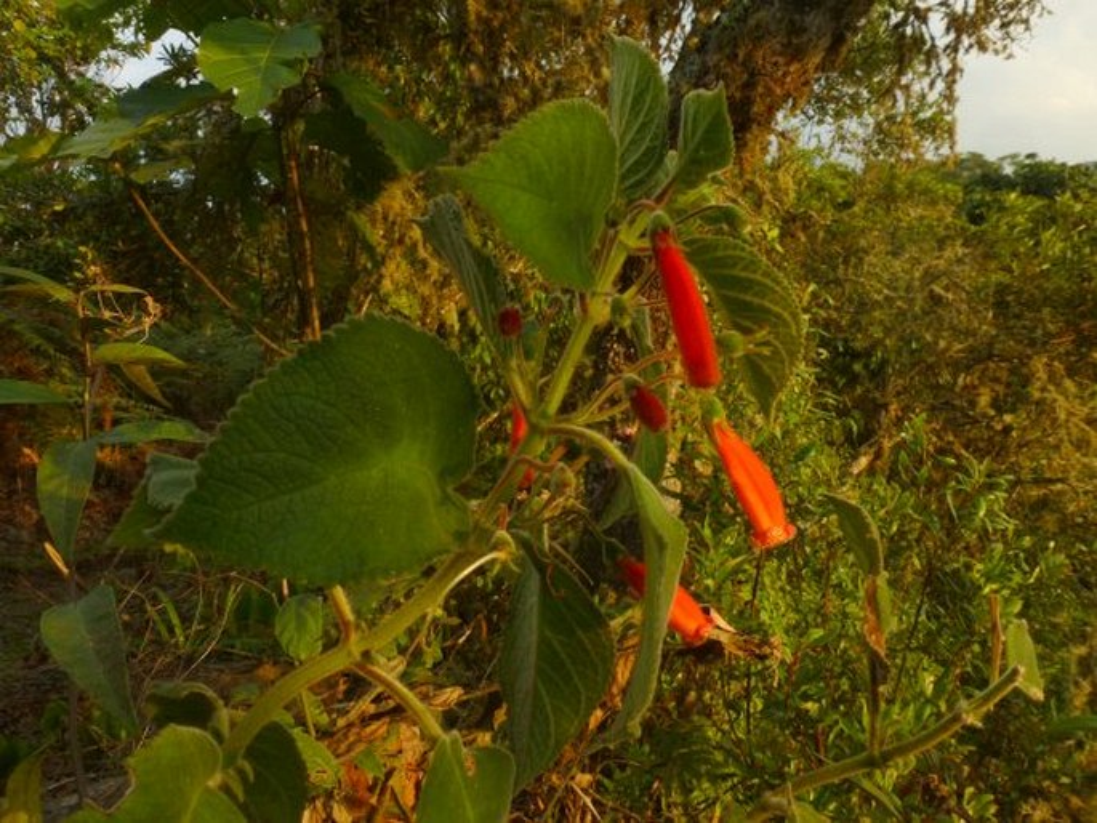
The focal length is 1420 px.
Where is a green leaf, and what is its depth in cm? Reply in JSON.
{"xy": [338, 460], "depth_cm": 28.4}
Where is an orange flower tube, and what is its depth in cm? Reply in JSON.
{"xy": [686, 313], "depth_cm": 32.1}
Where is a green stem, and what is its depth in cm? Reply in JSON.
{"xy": [888, 753], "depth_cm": 40.1}
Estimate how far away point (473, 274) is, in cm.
34.2
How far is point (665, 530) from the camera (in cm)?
28.2
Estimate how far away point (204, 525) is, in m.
0.269
